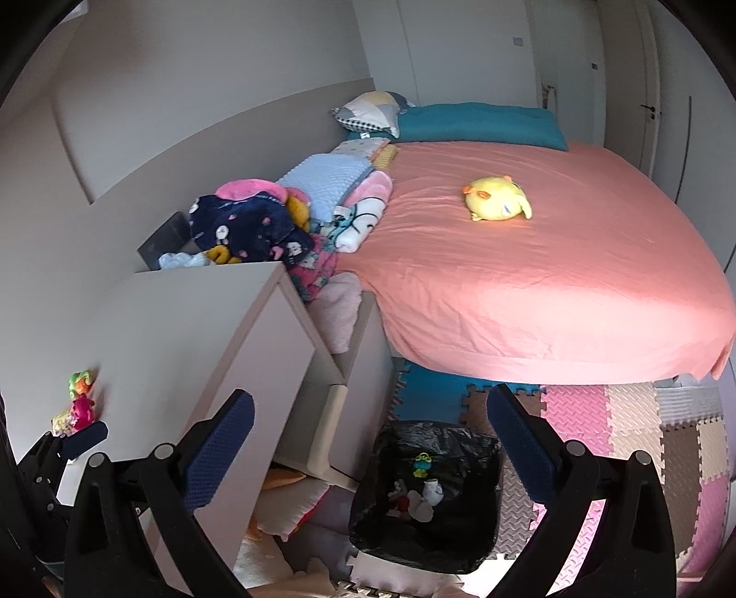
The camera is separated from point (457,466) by 27.6in.
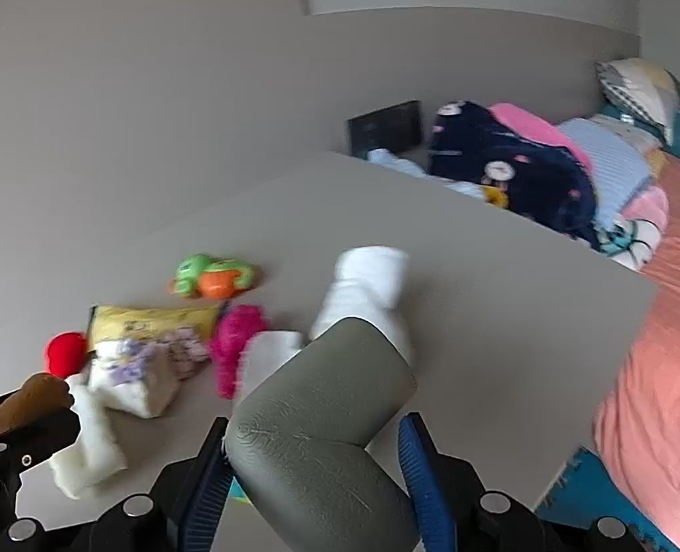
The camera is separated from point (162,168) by 17.9in.
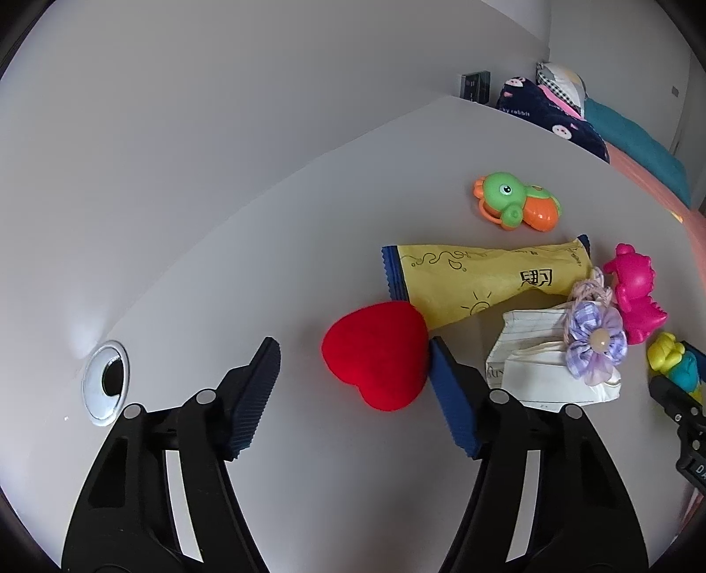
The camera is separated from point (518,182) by 6.3in.
